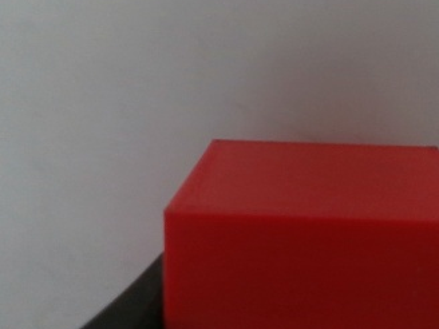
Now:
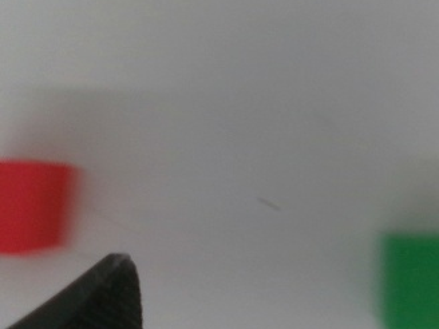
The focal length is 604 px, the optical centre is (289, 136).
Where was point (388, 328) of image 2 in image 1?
out of view
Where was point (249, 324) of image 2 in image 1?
out of view
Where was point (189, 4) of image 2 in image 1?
out of view
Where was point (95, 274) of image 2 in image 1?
on the gripper
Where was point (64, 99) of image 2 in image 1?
[394, 9]
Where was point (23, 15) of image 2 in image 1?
out of view
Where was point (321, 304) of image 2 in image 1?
out of view
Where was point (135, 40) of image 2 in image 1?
out of view
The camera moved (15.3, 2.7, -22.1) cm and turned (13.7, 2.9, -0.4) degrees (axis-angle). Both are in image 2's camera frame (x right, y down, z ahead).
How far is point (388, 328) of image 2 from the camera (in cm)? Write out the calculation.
Same point in image 1: out of view, so can't triangulate
Depth ~ 30.3 cm
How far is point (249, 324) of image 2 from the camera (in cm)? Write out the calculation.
Same point in image 1: out of view, so can't triangulate
Depth ~ 35.3 cm
